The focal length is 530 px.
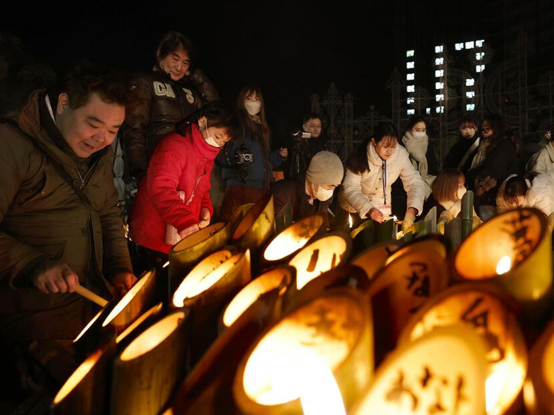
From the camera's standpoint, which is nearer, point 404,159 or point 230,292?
point 230,292

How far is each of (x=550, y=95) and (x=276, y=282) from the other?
45.8 feet

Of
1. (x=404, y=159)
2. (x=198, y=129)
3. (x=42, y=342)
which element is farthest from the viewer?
(x=404, y=159)

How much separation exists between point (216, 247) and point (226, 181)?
8.63 feet

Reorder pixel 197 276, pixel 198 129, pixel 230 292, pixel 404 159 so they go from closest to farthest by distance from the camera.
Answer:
pixel 230 292 → pixel 197 276 → pixel 198 129 → pixel 404 159

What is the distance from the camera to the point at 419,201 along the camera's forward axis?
4.33 meters

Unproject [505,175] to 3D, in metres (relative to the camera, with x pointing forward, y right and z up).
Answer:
(4.75, 2.04, 0.29)

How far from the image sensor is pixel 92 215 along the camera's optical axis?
2.05m

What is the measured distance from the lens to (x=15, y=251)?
1701mm

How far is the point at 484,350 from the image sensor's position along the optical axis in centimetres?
53

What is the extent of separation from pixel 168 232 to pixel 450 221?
1.41 m

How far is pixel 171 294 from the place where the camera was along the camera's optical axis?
45.7 inches

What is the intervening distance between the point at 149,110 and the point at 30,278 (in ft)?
6.65

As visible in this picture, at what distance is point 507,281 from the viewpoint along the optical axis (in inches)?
28.7

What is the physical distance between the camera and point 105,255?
7.33ft

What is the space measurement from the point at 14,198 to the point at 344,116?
12726 millimetres

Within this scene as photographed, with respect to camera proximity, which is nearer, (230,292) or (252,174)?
(230,292)

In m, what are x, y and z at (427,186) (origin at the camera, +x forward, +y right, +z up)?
(5.47, 1.55, 0.22)

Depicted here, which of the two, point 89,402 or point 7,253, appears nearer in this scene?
point 89,402

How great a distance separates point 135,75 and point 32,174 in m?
1.72

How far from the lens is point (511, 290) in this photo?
28.7 inches

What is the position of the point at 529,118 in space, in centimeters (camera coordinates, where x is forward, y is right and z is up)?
(1348, 642, 227)

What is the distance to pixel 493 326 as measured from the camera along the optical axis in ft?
2.07
